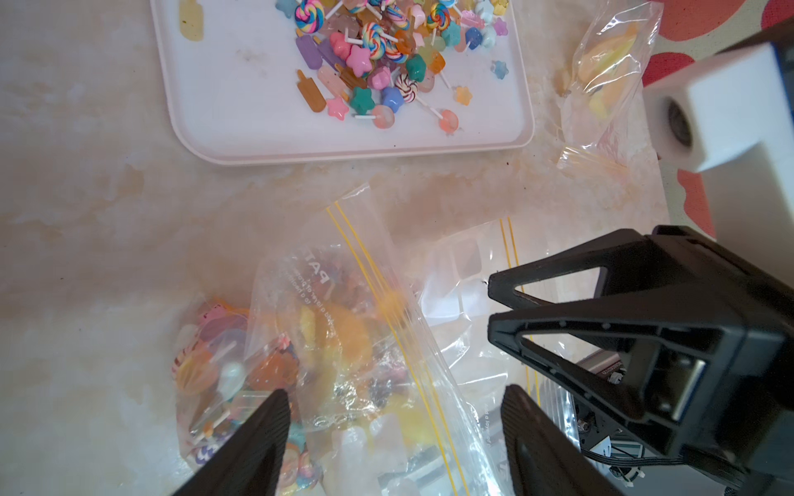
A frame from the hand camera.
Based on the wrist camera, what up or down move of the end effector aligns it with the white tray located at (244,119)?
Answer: A correction of 7.0 cm up.
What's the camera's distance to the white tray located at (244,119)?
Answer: The camera is 23.2 cm from the white tray located at (244,119).
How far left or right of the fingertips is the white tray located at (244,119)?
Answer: Just about 12.3 cm left.
